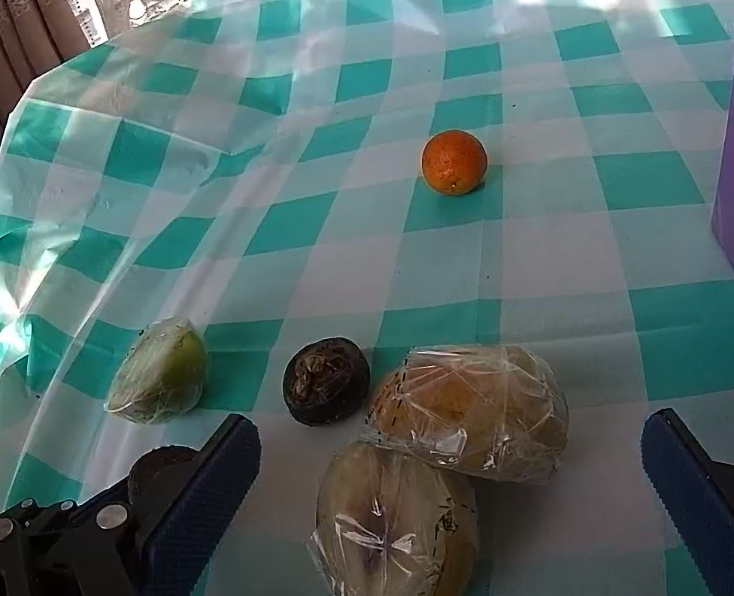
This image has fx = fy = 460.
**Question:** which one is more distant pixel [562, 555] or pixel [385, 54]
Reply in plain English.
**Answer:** Depth comparison of pixel [562, 555] and pixel [385, 54]: the farther is pixel [385, 54].

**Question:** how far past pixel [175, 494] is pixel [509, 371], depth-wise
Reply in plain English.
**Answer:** Seen from the camera, pixel [509, 371] lies further off than pixel [175, 494] by about 1.6 in.

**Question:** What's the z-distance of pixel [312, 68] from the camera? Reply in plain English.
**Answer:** The camera's distance to pixel [312, 68] comes out to 18.4 in.

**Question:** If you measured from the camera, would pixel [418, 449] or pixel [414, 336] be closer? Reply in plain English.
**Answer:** Of pixel [418, 449] and pixel [414, 336], nearest the camera position is pixel [418, 449].

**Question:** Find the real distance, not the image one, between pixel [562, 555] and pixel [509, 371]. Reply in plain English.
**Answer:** The vector from pixel [562, 555] to pixel [509, 371] has a length of 2.6 in.

